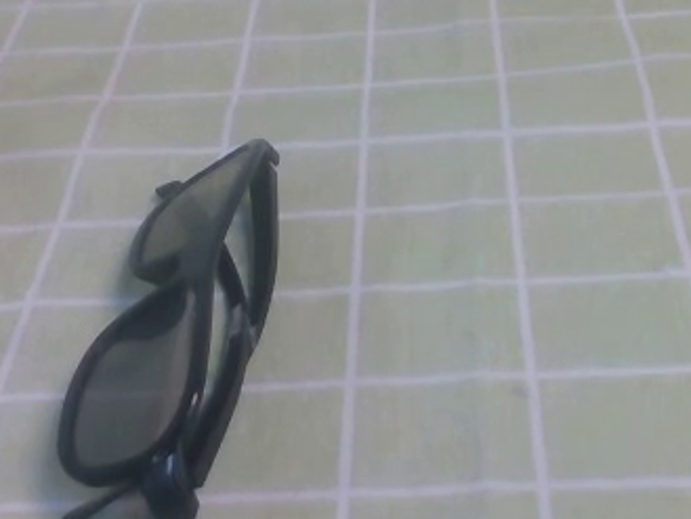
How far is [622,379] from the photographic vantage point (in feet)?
1.092

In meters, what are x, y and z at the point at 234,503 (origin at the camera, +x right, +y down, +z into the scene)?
(-0.027, 0.060, 0.308)

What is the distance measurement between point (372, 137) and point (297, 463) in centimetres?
15.3

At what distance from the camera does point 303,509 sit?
304 millimetres

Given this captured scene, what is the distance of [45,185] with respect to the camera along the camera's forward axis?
0.427m

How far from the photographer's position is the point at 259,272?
0.373m

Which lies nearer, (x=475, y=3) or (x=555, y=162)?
(x=555, y=162)

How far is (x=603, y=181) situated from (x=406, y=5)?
0.475 ft

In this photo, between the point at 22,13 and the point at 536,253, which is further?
the point at 22,13

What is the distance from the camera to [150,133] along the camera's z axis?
0.448m

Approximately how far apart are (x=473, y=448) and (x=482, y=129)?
15.2 cm

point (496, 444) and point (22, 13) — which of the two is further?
point (22, 13)

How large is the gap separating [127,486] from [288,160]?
15.3 centimetres

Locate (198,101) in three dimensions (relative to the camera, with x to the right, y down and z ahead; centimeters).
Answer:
(-5.3, -5.7, 46.3)

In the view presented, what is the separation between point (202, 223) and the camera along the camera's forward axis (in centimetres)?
35.6

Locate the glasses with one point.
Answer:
(171, 349)

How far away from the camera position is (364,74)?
0.472 m

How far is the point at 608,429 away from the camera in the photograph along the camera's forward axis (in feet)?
1.044
